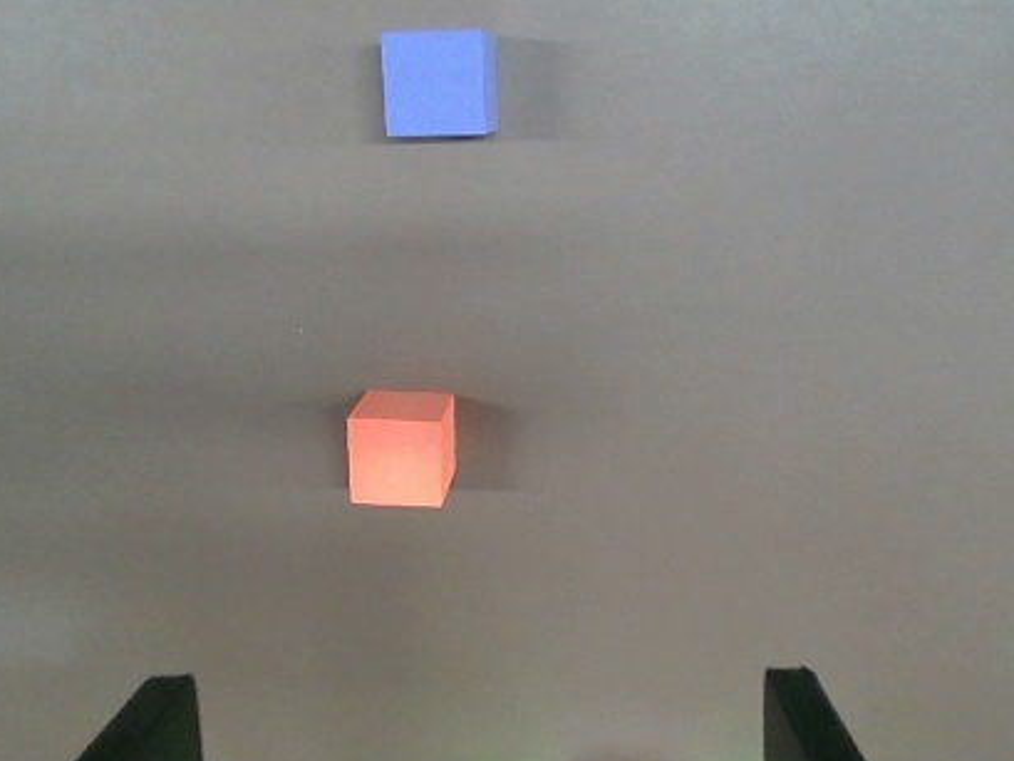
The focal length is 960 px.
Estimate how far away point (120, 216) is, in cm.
65.9
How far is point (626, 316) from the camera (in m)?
0.649
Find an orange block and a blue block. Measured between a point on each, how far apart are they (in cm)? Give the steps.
Orange block: at (400, 432), depth ≈ 62.4 cm
Blue block: at (437, 73), depth ≈ 55.7 cm
Offset across the image ≈ 21.7 cm
Depth offset = 62.4 − 55.7 = 6.7 cm
Total distance = √(offset across the image² + depth offset²) = √(21.7² + 6.7²) = 22.7 cm
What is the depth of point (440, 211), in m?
0.640
